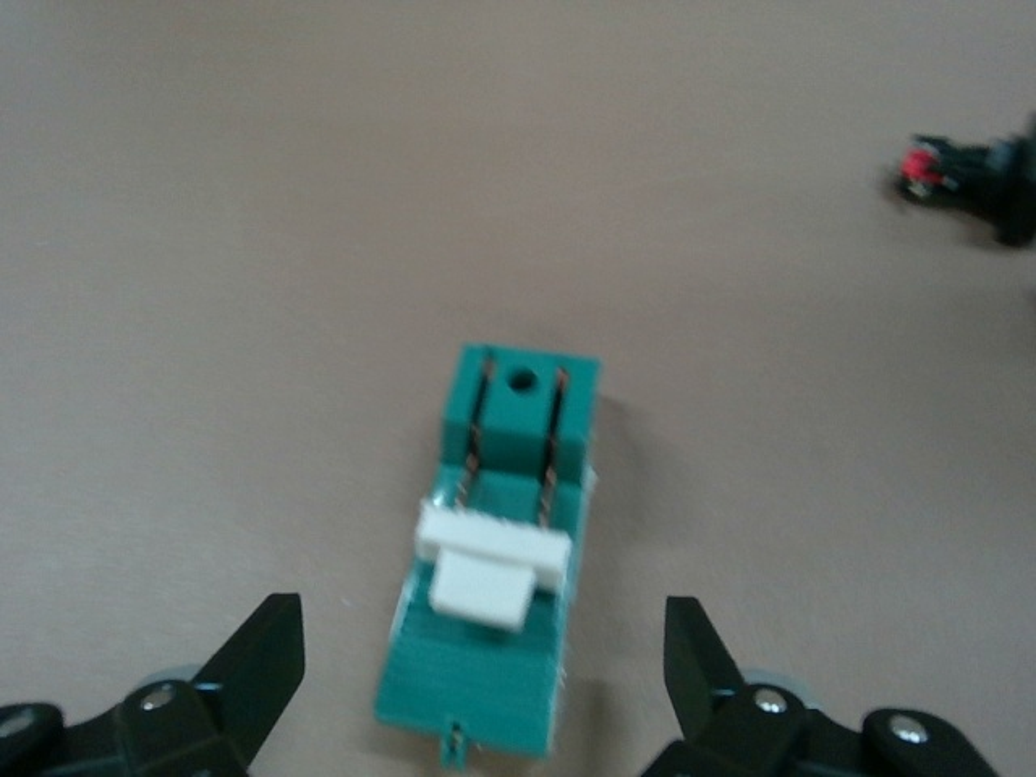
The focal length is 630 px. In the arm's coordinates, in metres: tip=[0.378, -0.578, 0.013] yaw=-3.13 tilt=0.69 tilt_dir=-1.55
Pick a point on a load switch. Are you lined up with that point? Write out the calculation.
Load switch: pixel (494, 567)
Going straight down, the gripper lands at: (483, 632)
Gap right in the picture: about 0.003 m
Gap up in the picture: about 0.011 m
Picture right, in the arm's axes = (cos(yaw), sin(yaw)) = (cos(-3.13), sin(-3.13)) = (-1.000, -0.012)
Picture up, in the arm's axes = (-sin(yaw), cos(yaw)) = (0.012, -1.000)
Move = gap right * picture right + gap up * picture up = 0.003 * (-1.000, -0.012) + 0.011 * (0.012, -1.000) = (-0.003, -0.011) m
New position = tip + move = (0.378, -0.578) + (-0.003, -0.011) = (0.375, -0.589) m
Distance to move = sqrt((-0.003)^2 + (-0.011)^2) = 0.011 m
Lined up (within 0.02 m)? 0.011 < 0.02, so yes
